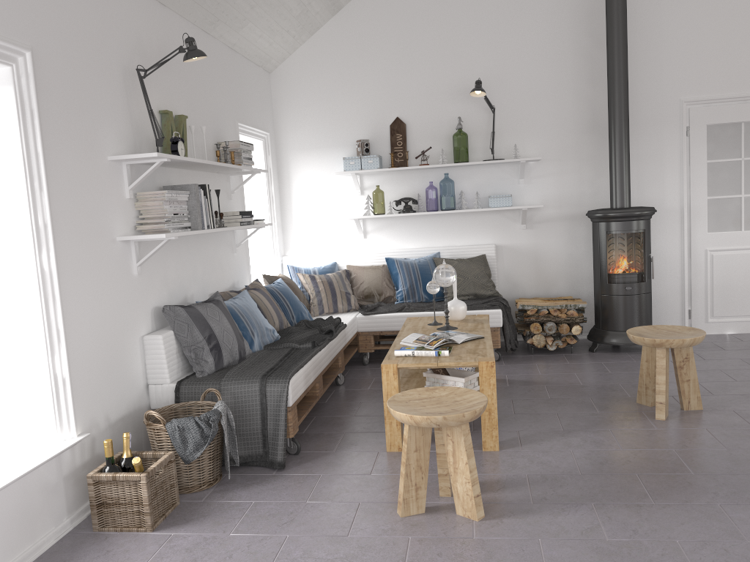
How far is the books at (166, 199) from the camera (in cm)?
367.0
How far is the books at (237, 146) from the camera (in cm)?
478.8
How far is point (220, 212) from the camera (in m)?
4.392
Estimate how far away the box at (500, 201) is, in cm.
582.9
